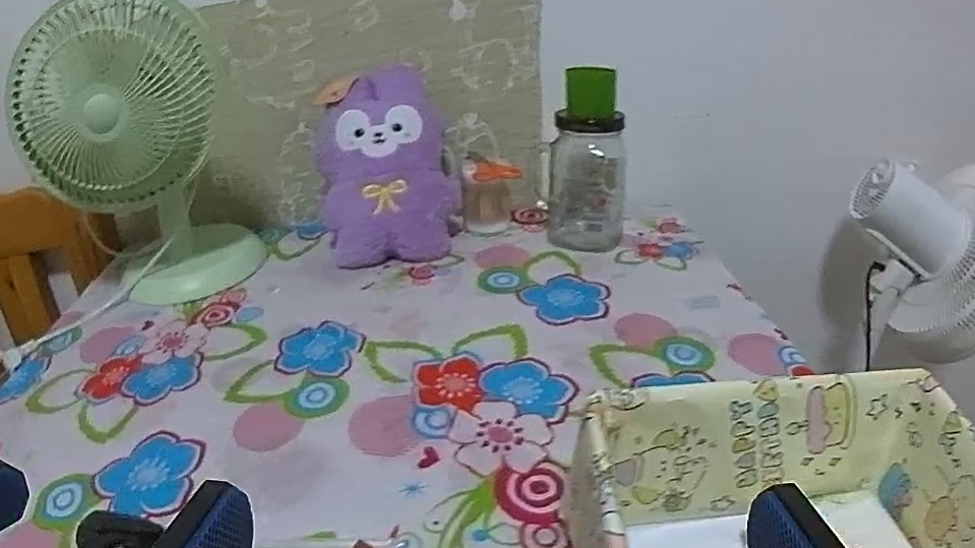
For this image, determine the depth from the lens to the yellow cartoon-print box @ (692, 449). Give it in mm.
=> Approx. 289 millimetres.
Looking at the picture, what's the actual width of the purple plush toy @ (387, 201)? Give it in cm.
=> Approx. 12.7 centimetres.
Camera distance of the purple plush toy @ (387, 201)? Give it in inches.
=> Approx. 23.9 inches.
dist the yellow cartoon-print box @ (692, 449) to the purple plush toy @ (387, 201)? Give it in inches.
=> Approx. 16.4 inches.
